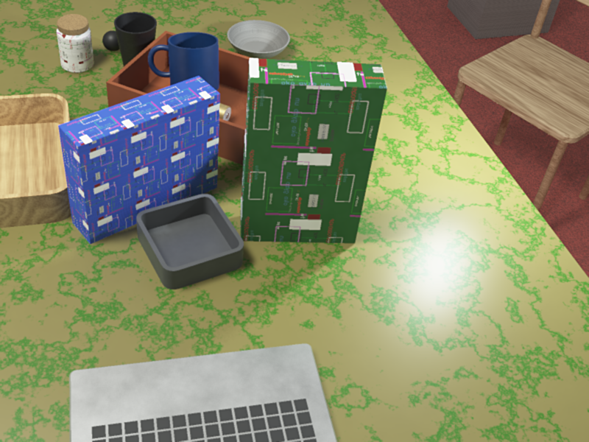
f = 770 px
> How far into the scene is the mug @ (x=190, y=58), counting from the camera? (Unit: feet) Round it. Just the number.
4
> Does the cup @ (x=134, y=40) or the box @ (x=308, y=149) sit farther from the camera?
cup
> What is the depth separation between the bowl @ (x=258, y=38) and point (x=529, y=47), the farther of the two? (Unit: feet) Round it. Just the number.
3
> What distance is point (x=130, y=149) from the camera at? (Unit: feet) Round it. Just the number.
4
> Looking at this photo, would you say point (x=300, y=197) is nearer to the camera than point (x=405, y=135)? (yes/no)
yes
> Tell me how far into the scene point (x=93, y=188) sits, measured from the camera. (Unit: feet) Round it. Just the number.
4
